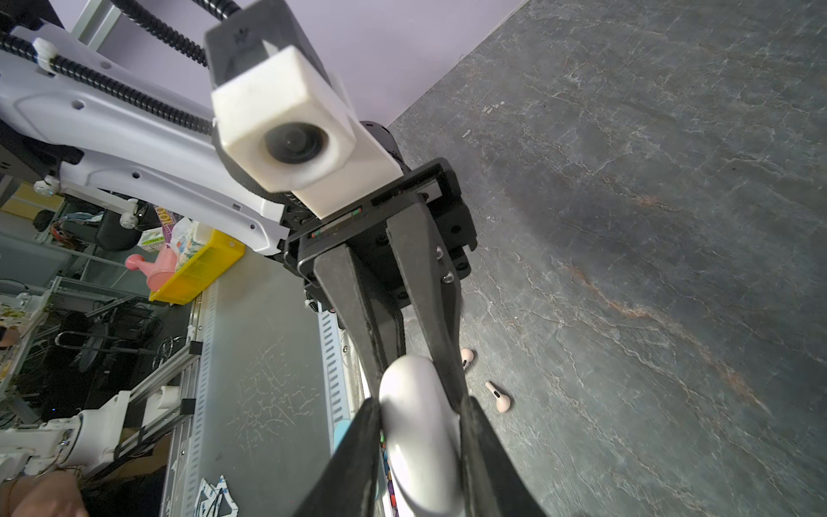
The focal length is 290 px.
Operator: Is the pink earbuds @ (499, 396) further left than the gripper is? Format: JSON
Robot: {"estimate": false}
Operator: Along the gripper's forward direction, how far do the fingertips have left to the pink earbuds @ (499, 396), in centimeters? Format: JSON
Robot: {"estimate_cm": 14.6}
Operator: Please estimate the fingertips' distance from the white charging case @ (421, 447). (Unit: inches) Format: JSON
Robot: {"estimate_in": 0.5}
